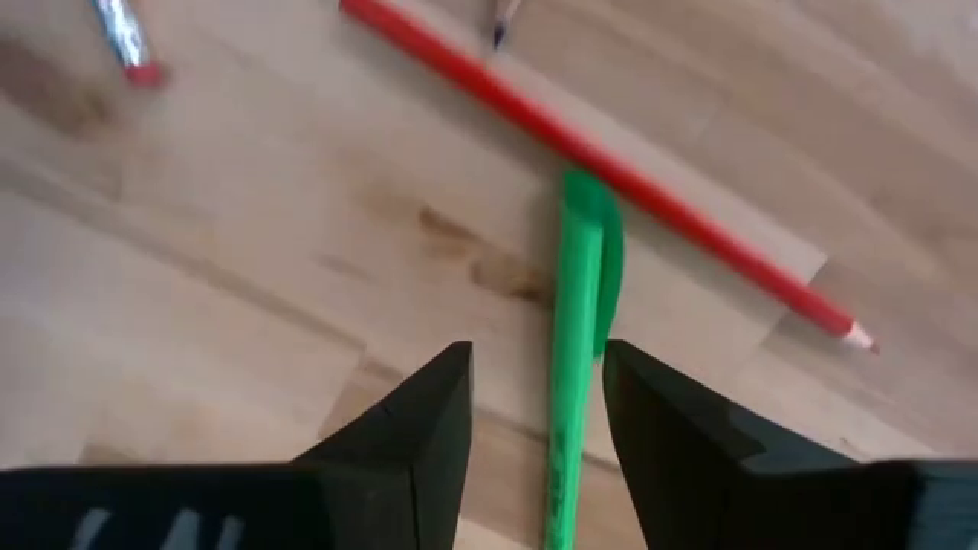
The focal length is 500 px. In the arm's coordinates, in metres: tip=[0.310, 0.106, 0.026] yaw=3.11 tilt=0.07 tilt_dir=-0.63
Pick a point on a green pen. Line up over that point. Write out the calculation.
Green pen: pixel (592, 234)
Spot straight below the gripper: (541, 298)
Gap right in the picture ≈ 0.012 m
Gap up in the picture ≈ 0.021 m
Picture right, in the arm's axes = (cos(yaw), sin(yaw)) = (cos(3.11), sin(3.11)) = (-1.000, 0.032)
Picture up, in the arm's axes = (-sin(yaw), cos(yaw)) = (-0.032, -1.000)
Move = gap right · picture right + gap up · picture up = 0.012 · (-1.000, 0.032) + 0.021 · (-0.032, -1.000) = (-0.013, -0.021) m
Target = tip + move = (0.310, 0.106) + (-0.013, -0.021) = (0.297, 0.085) m
Distance to move = √((-0.013)² + (-0.021)²) = 0.025 m
Lined up already (within 0.02 m)? 0.025 ≥ 0.02, so no
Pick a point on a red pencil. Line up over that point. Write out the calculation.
Red pencil: pixel (524, 116)
Spot straight below the gripper: (541, 298)
Gap right in the picture ≈ -0.007 m
Gap up in the picture ≈ 0.051 m
Picture right, in the arm's axes = (cos(yaw), sin(yaw)) = (cos(3.11), sin(3.11)) = (-1.000, 0.032)
Picture up, in the arm's axes = (-sin(yaw), cos(yaw)) = (-0.032, -1.000)
Move = gap right · picture right + gap up · picture up = -0.007 · (-1.000, 0.032) + 0.051 · (-0.032, -1.000) = (0.005, -0.051) m
Target = tip + move = (0.310, 0.106) + (0.005, -0.051) = (0.315, 0.055) m
Distance to move = √(0.005² + (-0.051)²) = 0.051 m
Lined up already (within 0.02 m)? 0.051 ≥ 0.02, so no
